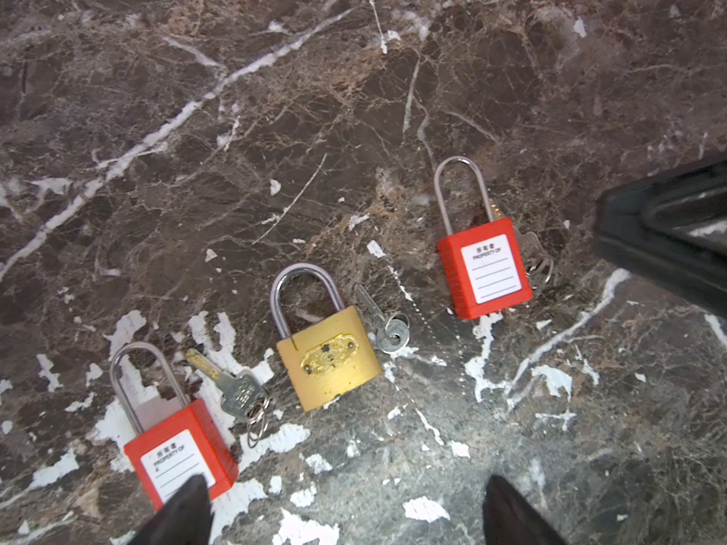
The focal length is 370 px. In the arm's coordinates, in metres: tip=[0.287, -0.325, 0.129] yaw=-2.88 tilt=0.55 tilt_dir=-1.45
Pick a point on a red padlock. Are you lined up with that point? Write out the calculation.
Red padlock: pixel (180, 458)
Spot straight below the gripper: (322, 404)
Error right in the picture ≈ -0.071 m
Error up in the picture ≈ -0.022 m
Picture right, in the arm's axes = (cos(yaw), sin(yaw)) = (cos(-2.88), sin(-2.88)) = (-0.966, -0.259)
Picture up, in the arm's axes = (-sin(yaw), cos(yaw)) = (0.259, -0.966)
Move = error right × picture right + error up × picture up = -0.071 × (-0.966, -0.259) + (-0.022) × (0.259, -0.966) = (0.063, 0.040) m
Goal = tip + move = (0.287, -0.325) + (0.063, 0.040) = (0.350, -0.285) m
Length of the move = √(0.063² + 0.040²) = 0.075 m
Lined up (within 0.02 m)? 0.075 ≥ 0.02, so no
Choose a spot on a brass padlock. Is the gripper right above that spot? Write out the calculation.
Brass padlock: pixel (328, 357)
Spot straight below the gripper: (322, 404)
Error right in the picture ≈ 0.003 m
Error up in the picture ≈ 0.024 m
Picture right, in the arm's axes = (cos(yaw), sin(yaw)) = (cos(-2.88), sin(-2.88)) = (-0.966, -0.259)
Picture up, in the arm's axes = (-sin(yaw), cos(yaw)) = (0.259, -0.966)
Move = error right × picture right + error up × picture up = 0.003 × (-0.966, -0.259) + 0.024 × (0.259, -0.966) = (0.003, -0.024) m
Goal = tip + move = (0.287, -0.325) + (0.003, -0.024) = (0.290, -0.349) m
Length of the move = √(0.003² + (-0.024)²) = 0.024 m
Lined up (within 0.02 m)? 0.024 ≥ 0.02, so no
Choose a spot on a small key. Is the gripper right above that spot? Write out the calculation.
Small key: pixel (381, 317)
Spot straight below the gripper: (322, 404)
Error right in the picture ≈ 0.035 m
Error up in the picture ≈ 0.043 m
Picture right, in the arm's axes = (cos(yaw), sin(yaw)) = (cos(-2.88), sin(-2.88)) = (-0.966, -0.259)
Picture up, in the arm's axes = (-sin(yaw), cos(yaw)) = (0.259, -0.966)
Move = error right × picture right + error up × picture up = 0.035 × (-0.966, -0.259) + 0.043 × (0.259, -0.966) = (-0.023, -0.051) m
Goal = tip + move = (0.287, -0.325) + (-0.023, -0.051) = (0.264, -0.376) m
Length of the move = √((-0.023)² + (-0.051)²) = 0.056 m
Lined up (within 0.02 m)? 0.056 ≥ 0.02, so no
